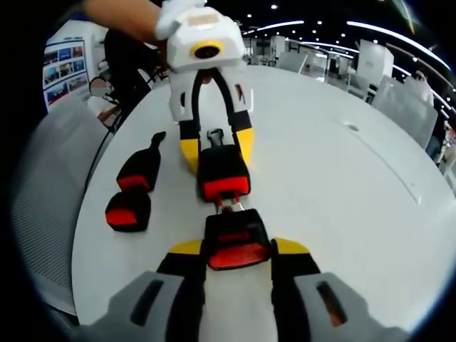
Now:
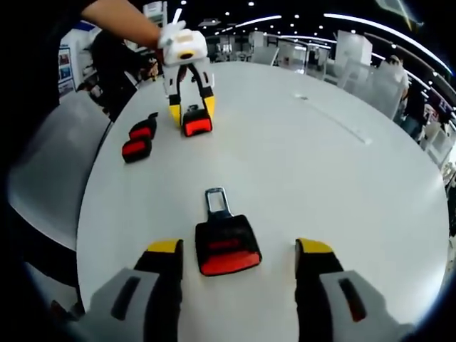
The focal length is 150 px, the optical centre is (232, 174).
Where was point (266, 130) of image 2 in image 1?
[327, 193]
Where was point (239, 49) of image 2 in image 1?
[261, 53]
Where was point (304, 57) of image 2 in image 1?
[325, 65]
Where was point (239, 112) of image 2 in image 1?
[285, 151]
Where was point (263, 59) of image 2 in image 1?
[289, 65]
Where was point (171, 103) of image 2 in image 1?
[183, 135]
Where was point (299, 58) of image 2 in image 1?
[320, 66]
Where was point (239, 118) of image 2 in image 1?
[286, 164]
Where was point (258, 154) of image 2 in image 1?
[320, 249]
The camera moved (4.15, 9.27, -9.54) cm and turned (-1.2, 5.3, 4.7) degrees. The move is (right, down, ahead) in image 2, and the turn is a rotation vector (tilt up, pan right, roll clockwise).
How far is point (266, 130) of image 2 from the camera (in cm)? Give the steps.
In image 1: (327, 193)
Lens distortion: too large to triangulate
Depth: about 26.5 cm
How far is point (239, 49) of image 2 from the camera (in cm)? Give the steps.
In image 1: (261, 53)
Lens distortion: too large to triangulate
Depth: about 426.4 cm
